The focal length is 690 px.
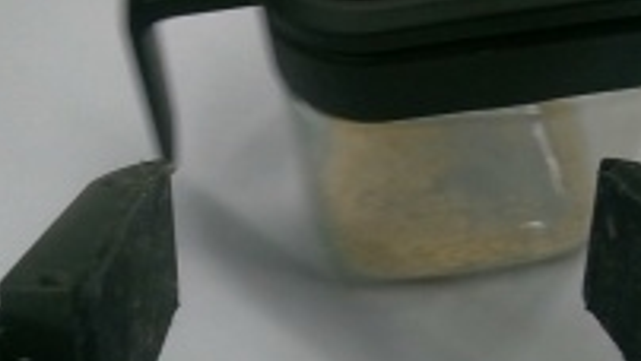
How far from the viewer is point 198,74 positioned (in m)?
0.206

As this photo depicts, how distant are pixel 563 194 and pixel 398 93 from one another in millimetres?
88

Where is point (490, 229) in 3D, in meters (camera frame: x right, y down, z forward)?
(0.042, 0.012, 0.168)

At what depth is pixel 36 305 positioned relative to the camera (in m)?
0.065

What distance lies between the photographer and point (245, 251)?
0.567 feet

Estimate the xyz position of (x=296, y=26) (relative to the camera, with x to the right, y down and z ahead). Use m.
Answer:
(-0.003, -0.021, 0.095)

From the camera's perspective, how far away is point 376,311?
0.161 metres

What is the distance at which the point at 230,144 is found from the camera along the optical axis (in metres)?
0.191

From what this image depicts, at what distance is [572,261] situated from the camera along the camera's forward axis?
16.2 centimetres

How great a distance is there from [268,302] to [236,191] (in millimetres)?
33

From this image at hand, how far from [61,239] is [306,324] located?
9.3 centimetres

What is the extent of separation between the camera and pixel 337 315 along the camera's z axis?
0.161 m

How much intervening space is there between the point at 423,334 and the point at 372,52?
0.272 ft

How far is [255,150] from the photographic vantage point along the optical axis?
0.620ft

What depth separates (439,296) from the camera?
16.1 cm

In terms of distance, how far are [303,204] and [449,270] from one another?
4.1cm

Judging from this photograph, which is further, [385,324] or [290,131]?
[290,131]

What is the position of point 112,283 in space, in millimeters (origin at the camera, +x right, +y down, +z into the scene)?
(-22, 11, 72)

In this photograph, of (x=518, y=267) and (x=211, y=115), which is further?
(x=211, y=115)

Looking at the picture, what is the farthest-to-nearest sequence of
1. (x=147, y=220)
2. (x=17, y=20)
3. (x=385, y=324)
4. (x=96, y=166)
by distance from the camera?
(x=17, y=20) > (x=96, y=166) > (x=385, y=324) > (x=147, y=220)

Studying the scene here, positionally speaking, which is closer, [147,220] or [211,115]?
[147,220]

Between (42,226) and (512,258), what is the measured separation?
0.120 metres

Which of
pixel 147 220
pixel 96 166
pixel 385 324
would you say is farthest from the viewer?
pixel 96 166
